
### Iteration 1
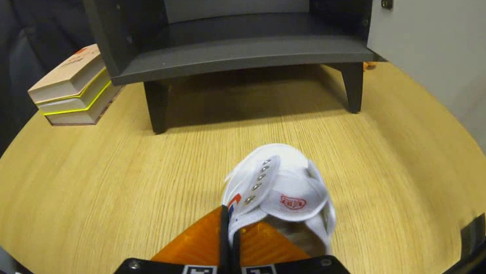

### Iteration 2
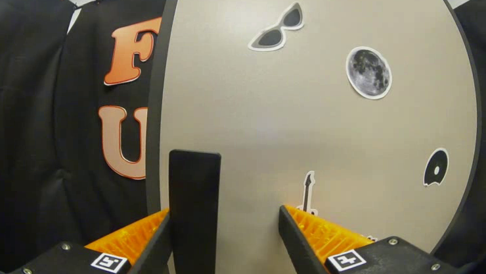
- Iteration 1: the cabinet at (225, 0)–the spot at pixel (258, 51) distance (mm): 281
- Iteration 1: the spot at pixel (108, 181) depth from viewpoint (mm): 251
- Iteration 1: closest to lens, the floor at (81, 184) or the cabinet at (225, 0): floor
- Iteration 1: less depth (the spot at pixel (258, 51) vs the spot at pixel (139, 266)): spot at pixel (139, 266)
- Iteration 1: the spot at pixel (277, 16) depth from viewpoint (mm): 364
